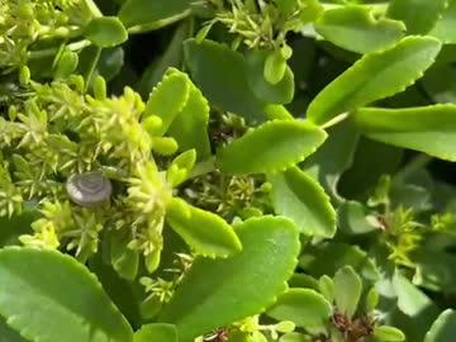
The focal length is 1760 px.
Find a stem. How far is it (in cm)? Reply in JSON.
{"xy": [158, 23], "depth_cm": 41.8}
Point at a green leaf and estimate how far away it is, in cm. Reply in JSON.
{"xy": [375, 77], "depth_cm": 39.5}
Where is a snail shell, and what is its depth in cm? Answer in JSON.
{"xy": [89, 189], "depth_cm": 37.2}
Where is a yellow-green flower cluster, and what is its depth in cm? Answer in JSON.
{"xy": [69, 151], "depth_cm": 37.2}
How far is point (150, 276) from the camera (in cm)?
39.2
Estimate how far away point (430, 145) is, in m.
0.40
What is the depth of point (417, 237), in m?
0.42
